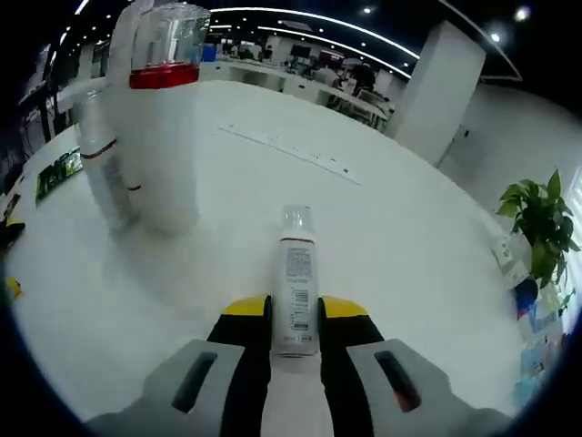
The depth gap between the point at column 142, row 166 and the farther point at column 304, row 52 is 362cm.
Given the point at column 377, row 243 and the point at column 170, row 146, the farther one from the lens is the point at column 377, row 243.
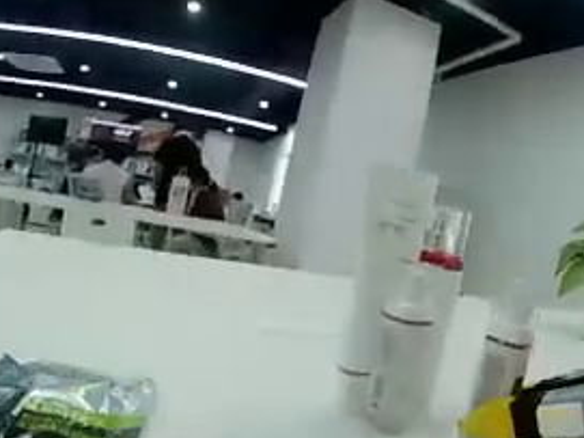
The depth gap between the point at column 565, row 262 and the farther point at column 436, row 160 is 277cm.
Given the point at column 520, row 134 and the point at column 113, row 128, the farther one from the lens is the point at column 113, row 128.
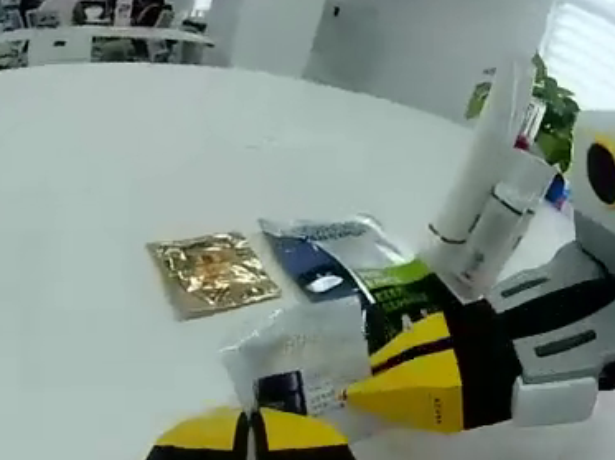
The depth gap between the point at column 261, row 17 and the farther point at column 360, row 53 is 65cm.
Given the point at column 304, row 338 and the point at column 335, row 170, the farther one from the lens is the point at column 335, row 170.
